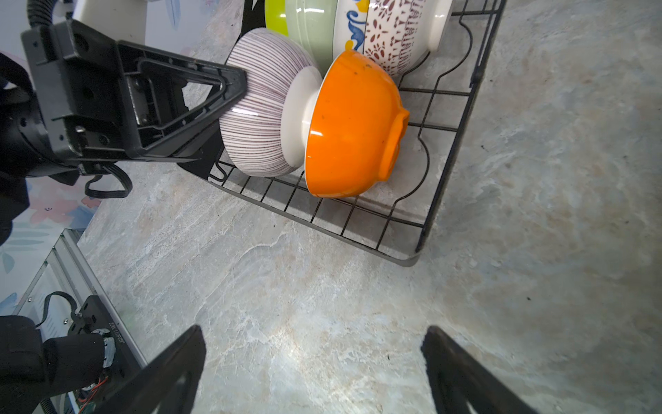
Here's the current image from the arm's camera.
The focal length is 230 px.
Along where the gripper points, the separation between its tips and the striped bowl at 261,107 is 11cm.
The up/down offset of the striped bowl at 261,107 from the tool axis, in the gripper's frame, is 7cm up.
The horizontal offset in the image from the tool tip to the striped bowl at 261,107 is 4cm left.
